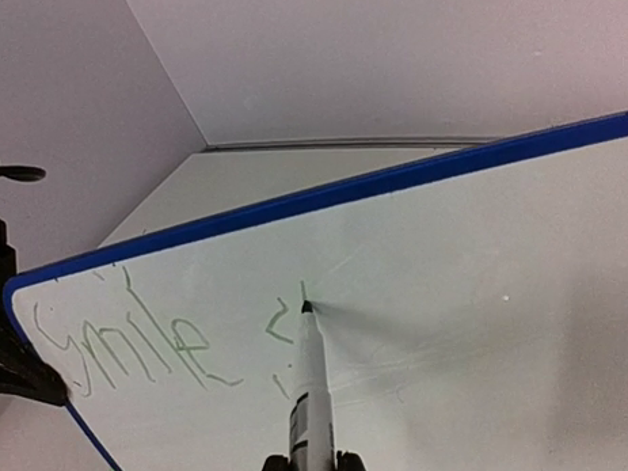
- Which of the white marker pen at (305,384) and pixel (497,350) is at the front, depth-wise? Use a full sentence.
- Between the white marker pen at (305,384) and pixel (497,350), the one that comes first in depth is the white marker pen at (305,384).
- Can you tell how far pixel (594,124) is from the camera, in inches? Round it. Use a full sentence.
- The distance from the camera to pixel (594,124) is 4in.
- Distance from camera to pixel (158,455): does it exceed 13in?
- No
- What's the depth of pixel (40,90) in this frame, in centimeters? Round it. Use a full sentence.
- Pixel (40,90) has a depth from the camera of 62cm.
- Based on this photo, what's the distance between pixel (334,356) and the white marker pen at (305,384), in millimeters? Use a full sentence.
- Going straight from pixel (334,356) to the white marker pen at (305,384) covers 37mm.
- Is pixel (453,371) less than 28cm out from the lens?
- Yes
